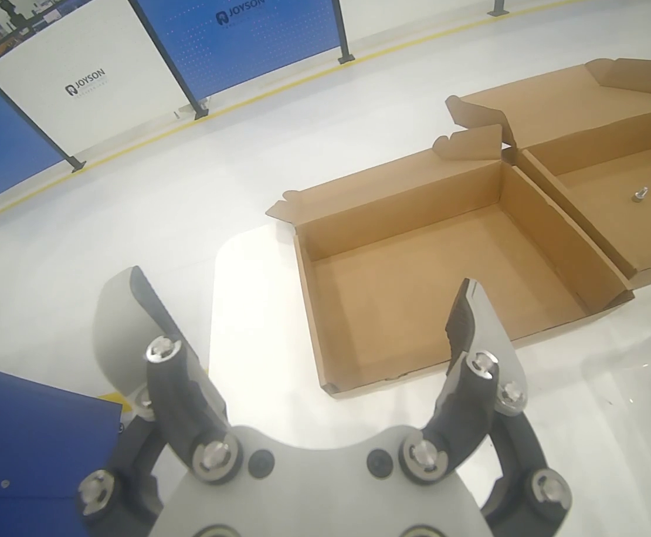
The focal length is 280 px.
**Can you tell me whether pixel 105,240 or pixel 454,149 is closer to the camera? Tell me briefly.**
Of the two, pixel 105,240 and pixel 454,149, the one nearest the camera is pixel 454,149.

**Can you tell me whether pixel 214,203 or pixel 379,208 is closer to the camera? Tell me briefly.**
Of the two, pixel 214,203 and pixel 379,208, the one nearest the camera is pixel 379,208.

**Can you tell me whether pixel 309,14 or pixel 397,276 is closer to the camera? Tell me briefly.**
Of the two, pixel 309,14 and pixel 397,276, the one nearest the camera is pixel 397,276.

**Tell me how far it is between pixel 379,208 and pixel 454,149. Tell me briefly.**
The vector from pixel 379,208 to pixel 454,149 has a length of 24 cm.

**how far between pixel 397,276 and pixel 105,240
Tell me briefly.**
The 3D distance between pixel 397,276 and pixel 105,240 comes to 239 cm.

**Is distance camera to pixel 60,117 smaller than 100 cm? (Y/N)**
N

**Find the distance between pixel 309,14 and pixel 60,117. Tell me briefly.**
The straight-line distance between pixel 309,14 and pixel 60,117 is 264 cm.

